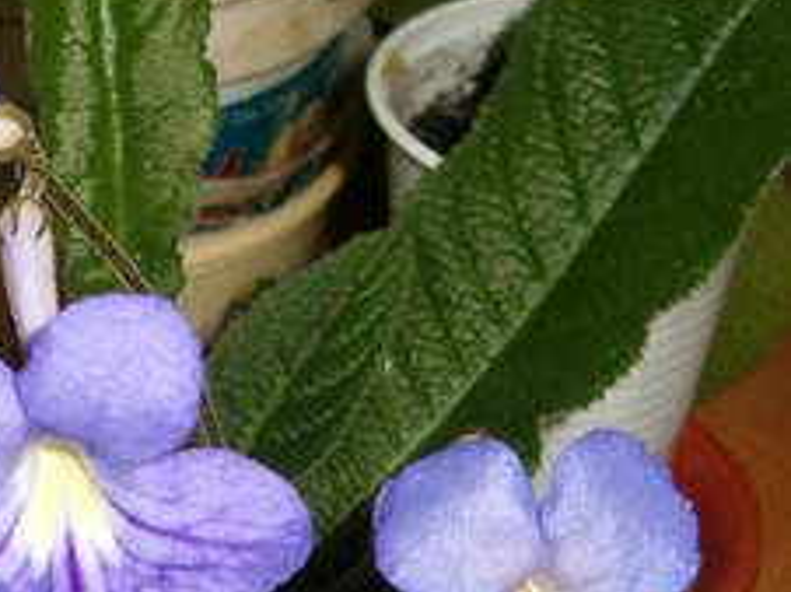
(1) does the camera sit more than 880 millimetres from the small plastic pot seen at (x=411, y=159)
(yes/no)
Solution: No.
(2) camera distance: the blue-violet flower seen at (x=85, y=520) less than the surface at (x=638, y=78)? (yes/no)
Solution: Yes.
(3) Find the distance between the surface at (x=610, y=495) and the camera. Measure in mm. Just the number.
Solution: 329
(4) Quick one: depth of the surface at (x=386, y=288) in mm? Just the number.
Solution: 404
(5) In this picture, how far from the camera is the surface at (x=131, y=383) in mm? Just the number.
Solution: 319
